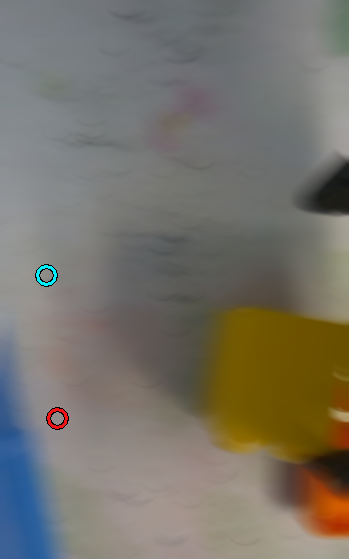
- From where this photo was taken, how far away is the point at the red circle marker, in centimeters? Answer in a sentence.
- The point at the red circle marker sits 11 cm from the camera.
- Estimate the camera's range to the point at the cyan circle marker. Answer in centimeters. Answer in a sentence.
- The estimated depth of the point at the cyan circle marker from the camera is 12 cm.
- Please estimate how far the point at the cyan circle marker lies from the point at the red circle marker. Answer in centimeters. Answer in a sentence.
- The distance from the point at the cyan circle marker to the point at the red circle marker is 6 cm.
